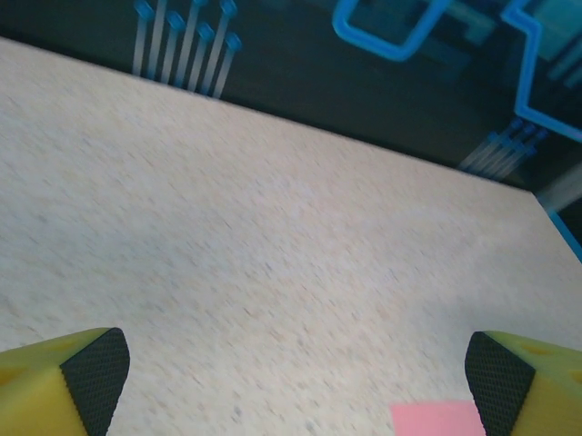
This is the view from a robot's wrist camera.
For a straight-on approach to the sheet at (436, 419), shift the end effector 141 millimeters to the right and 265 millimeters down.
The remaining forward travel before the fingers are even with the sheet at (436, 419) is 155 millimeters.
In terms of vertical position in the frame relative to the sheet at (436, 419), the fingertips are further up.
